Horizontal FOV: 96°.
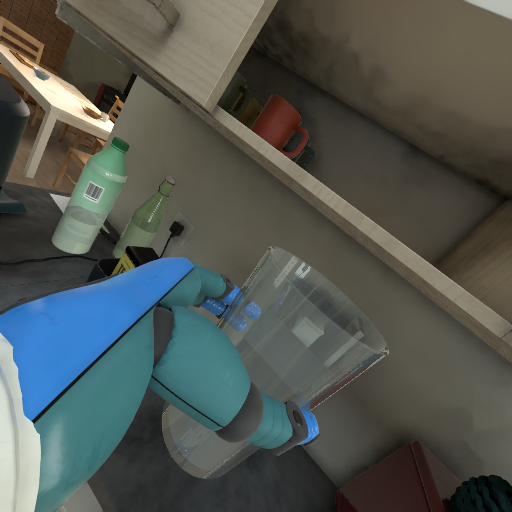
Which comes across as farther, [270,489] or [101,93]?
[101,93]

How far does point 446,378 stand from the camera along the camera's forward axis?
1.621 feet

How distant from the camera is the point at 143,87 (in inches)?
30.81

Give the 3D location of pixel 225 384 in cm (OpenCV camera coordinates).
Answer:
(-1.1, 4.6, 8.2)

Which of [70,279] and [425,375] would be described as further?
[70,279]

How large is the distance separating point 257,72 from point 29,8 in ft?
16.065

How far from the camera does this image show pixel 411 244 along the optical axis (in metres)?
0.496

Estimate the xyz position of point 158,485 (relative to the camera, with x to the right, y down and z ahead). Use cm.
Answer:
(-16.0, 37.6, 37.6)

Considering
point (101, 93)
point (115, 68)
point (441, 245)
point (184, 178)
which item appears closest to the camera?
point (441, 245)

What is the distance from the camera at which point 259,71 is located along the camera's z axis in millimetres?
610

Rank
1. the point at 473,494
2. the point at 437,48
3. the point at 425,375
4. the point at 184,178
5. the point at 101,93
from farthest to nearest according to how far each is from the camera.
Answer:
the point at 101,93 → the point at 184,178 → the point at 425,375 → the point at 473,494 → the point at 437,48

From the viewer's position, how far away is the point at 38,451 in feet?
0.135

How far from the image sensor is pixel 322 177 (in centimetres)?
56.0

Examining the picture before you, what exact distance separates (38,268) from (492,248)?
2.919ft

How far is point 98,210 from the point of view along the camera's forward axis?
0.601m

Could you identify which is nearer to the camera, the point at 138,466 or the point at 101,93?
the point at 138,466

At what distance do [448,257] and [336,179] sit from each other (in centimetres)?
28.1

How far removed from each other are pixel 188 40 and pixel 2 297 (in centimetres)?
56.3

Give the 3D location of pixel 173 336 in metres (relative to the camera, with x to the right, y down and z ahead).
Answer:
(-0.028, 0.027, 0.077)

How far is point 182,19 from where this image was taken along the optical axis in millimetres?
301

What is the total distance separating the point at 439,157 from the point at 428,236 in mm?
159

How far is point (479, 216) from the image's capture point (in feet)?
1.482
